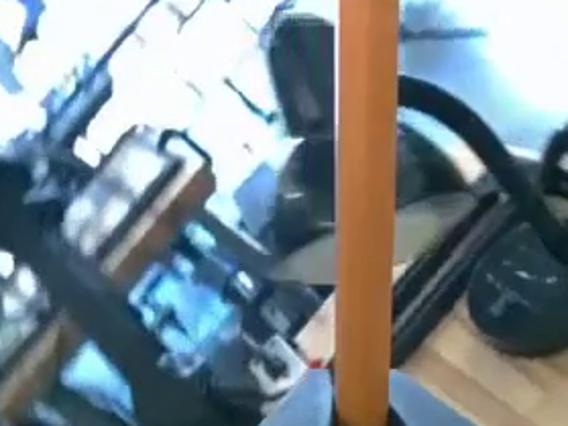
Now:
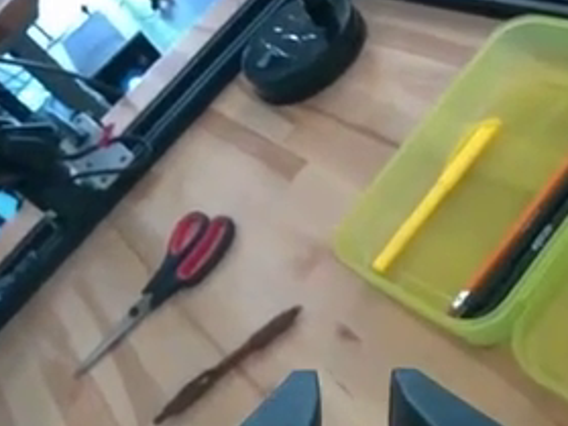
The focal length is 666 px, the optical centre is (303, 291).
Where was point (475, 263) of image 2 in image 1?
out of view
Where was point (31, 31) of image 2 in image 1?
[208, 203]
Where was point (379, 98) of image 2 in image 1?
out of view
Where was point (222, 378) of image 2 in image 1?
out of view
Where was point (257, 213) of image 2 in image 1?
out of view
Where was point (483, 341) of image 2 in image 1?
out of view
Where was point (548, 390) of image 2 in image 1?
out of view
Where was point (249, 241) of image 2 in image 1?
out of view
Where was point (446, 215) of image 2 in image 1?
out of view
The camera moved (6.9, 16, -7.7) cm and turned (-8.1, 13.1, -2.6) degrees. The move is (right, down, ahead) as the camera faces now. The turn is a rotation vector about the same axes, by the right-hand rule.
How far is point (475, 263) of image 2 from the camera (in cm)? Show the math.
Same point in image 1: out of view, so can't triangulate
Depth ≈ 42.0 cm
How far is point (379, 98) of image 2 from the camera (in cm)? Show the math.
Same point in image 1: out of view, so can't triangulate
Depth ≈ 56.7 cm
